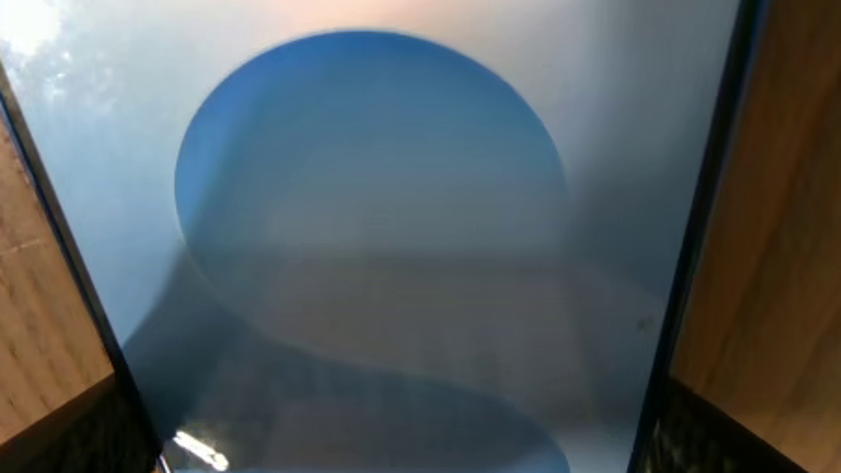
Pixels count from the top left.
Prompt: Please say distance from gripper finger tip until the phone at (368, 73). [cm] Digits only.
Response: 5.7

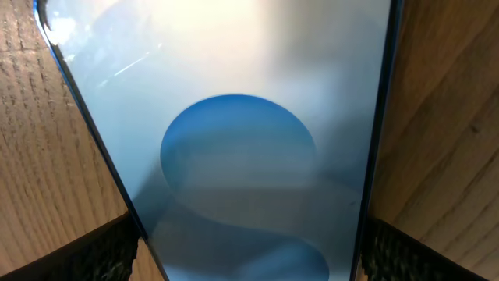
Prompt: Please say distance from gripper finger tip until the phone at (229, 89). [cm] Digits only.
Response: 5.7

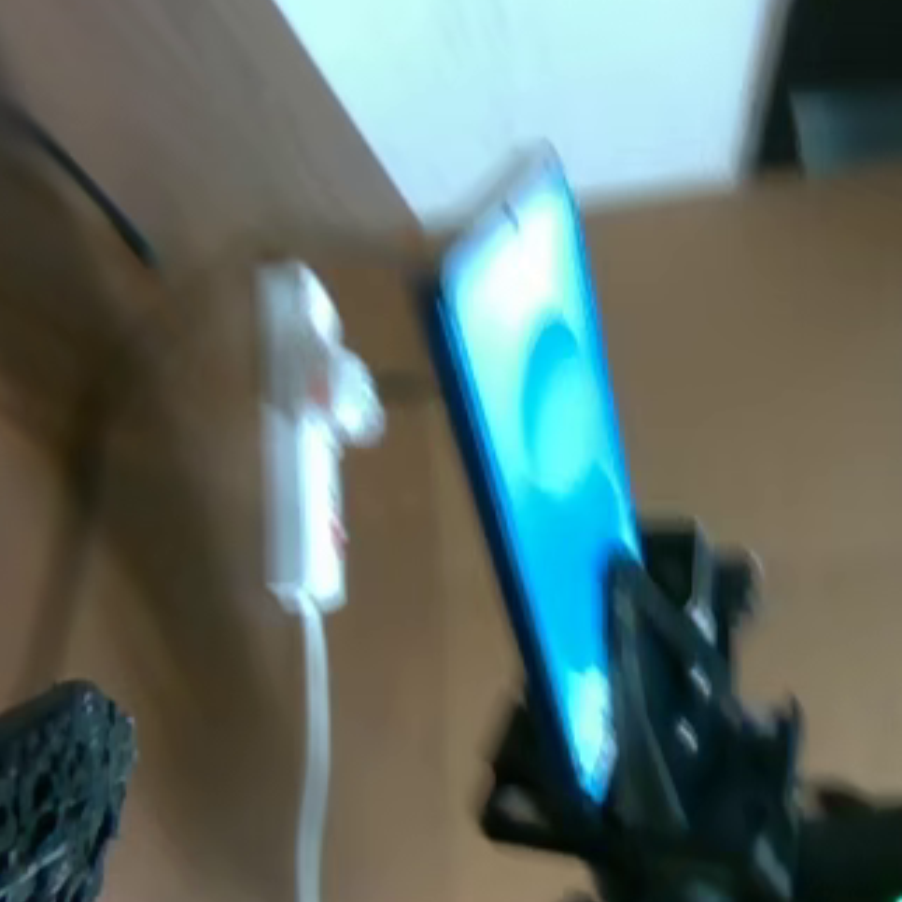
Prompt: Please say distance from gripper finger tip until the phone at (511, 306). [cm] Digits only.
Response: 11.3

